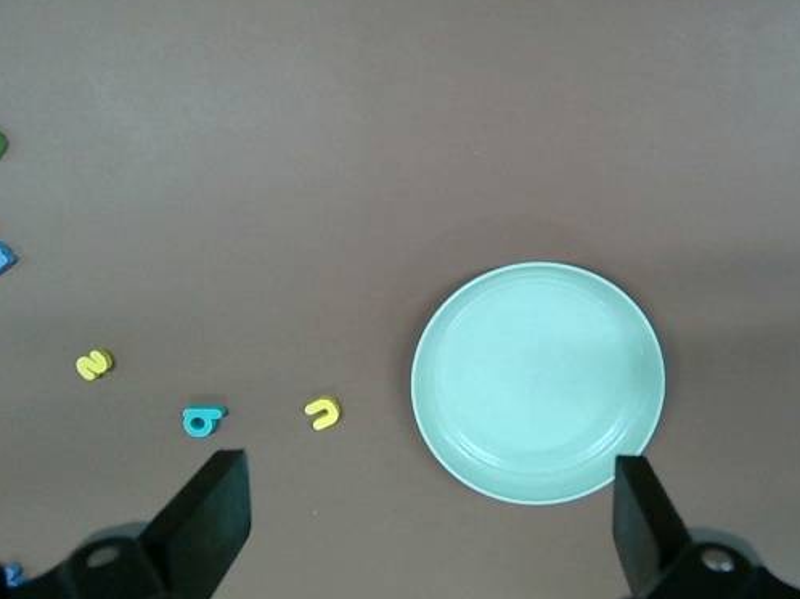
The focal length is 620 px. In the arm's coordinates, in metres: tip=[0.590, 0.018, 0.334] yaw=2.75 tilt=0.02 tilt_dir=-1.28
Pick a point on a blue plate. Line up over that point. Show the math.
Blue plate: pixel (540, 360)
Where the gripper would land: (465, 274)
Error right in the image: about 0.061 m
Error up in the image: about -0.071 m
Image right, in the arm's axes = (cos(yaw), sin(yaw)) = (cos(2.75), sin(2.75)) = (-0.924, 0.382)
Image up, in the arm's axes = (-sin(yaw), cos(yaw)) = (-0.382, -0.924)
Move = error right * image right + error up * image up = 0.061 * (-0.924, 0.382) + (-0.071) * (-0.382, -0.924) = (-0.029, 0.089) m
New position = tip + move = (0.590, 0.018) + (-0.029, 0.089) = (0.561, 0.107) m
Distance to move = sqrt((-0.029)^2 + 0.089^2) = 0.094 m
Lined up before moving (within 0.02 m)? 0.094 >= 0.02, so no
